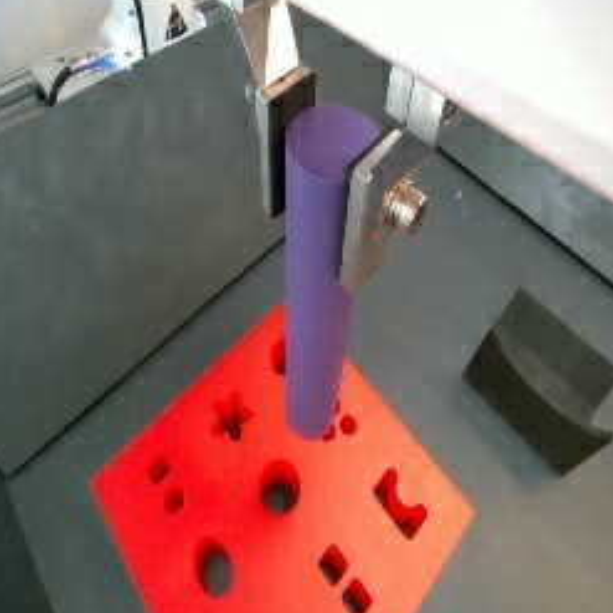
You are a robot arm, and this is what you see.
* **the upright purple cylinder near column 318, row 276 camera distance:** 15.4 centimetres
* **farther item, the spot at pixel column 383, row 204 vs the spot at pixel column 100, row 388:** The spot at pixel column 100, row 388
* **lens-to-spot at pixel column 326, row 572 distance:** 33.0 centimetres
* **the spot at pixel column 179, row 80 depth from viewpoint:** 41.4 centimetres
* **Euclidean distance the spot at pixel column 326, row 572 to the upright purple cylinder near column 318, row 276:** 25.2 centimetres
